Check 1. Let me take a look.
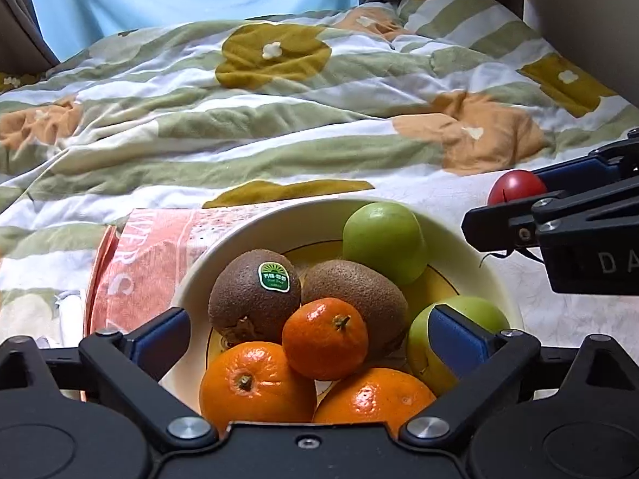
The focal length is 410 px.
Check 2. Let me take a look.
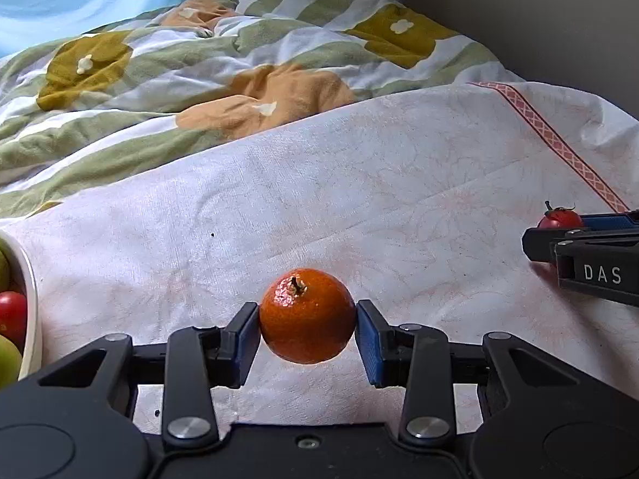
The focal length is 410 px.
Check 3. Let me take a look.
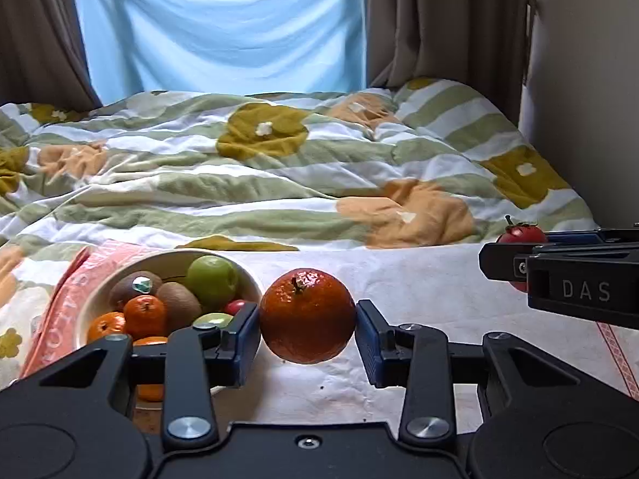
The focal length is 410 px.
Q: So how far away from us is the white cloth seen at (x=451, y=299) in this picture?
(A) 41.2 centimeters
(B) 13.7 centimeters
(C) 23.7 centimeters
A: (A) 41.2 centimeters
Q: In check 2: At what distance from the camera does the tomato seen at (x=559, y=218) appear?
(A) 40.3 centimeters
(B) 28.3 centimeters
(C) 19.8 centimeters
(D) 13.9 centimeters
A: (C) 19.8 centimeters
